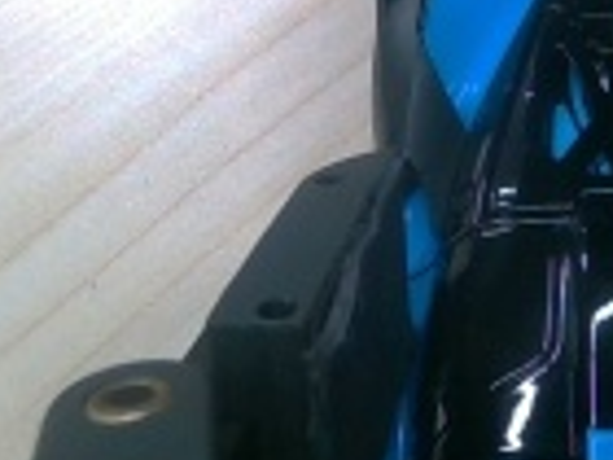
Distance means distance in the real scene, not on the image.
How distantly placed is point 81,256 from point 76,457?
87mm

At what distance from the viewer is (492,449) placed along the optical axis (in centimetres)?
8.4

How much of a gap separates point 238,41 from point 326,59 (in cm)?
1.6

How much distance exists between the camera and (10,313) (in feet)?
0.485

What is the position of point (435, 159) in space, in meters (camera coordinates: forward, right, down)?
(0.101, 0.014, -0.007)

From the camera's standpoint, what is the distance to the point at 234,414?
0.074 metres

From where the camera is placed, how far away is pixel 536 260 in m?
0.089

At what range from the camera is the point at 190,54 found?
168 millimetres

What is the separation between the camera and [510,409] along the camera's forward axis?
0.084 meters

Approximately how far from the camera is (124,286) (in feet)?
0.482

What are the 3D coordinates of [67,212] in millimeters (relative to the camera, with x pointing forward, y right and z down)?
(155, -34, -3)

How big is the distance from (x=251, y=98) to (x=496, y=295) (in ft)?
0.267

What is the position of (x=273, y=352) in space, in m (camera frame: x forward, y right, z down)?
(0.071, -0.002, 0.009)

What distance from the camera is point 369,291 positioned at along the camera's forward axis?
81 millimetres

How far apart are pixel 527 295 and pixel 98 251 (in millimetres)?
80

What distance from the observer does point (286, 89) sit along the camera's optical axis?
0.527 feet

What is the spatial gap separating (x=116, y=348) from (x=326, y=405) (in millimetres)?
75

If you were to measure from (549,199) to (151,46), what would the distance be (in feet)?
0.317
